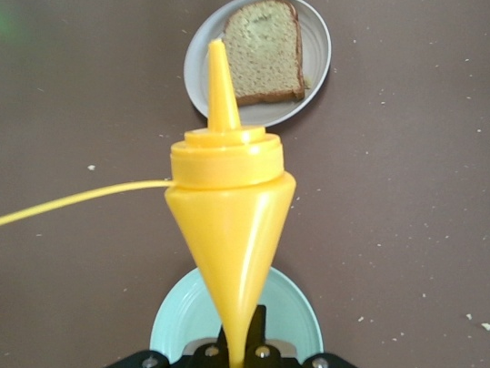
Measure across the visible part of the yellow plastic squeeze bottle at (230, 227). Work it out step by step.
Actual size ≈ 3.7 cm
Edges: (174, 215), (278, 239)
Size in the image = sqrt((278 - 174)^2 + (239 - 215)^2) = 107 px
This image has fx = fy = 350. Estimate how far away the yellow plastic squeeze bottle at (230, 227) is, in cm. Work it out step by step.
Distance = focal length * actual size / size in the image = 350 * 3.7 / 107 = 12.1 cm
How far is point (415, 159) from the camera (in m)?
0.402
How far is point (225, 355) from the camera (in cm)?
11.8
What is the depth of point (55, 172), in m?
0.524
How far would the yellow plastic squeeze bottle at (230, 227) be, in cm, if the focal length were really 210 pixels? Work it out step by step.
Distance = focal length * actual size / size in the image = 210 * 3.7 / 107 = 7.3 cm
